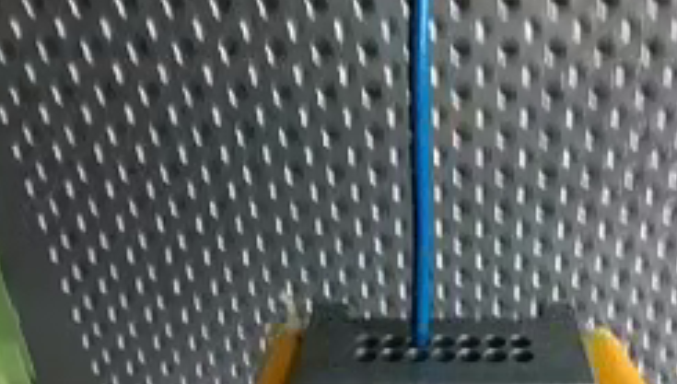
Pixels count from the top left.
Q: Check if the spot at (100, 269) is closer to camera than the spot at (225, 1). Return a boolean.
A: False
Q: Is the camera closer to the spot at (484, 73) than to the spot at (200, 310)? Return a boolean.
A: True
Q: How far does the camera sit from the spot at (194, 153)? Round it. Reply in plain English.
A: Along the camera's viewing axis, the spot at (194, 153) is 40 centimeters out.
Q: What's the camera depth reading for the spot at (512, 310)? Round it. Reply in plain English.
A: The camera depth at the spot at (512, 310) is 43 centimeters.
